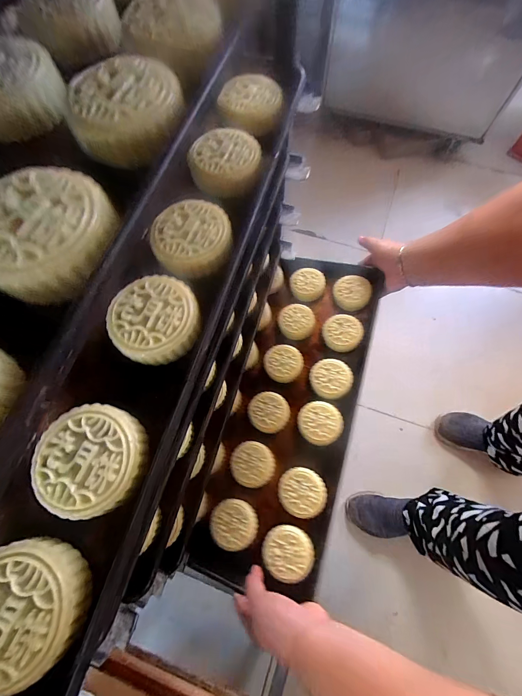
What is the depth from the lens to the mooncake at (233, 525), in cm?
47.4
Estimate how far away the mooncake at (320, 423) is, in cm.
50.8
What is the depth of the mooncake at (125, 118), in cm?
18.6
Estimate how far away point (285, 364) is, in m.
0.560
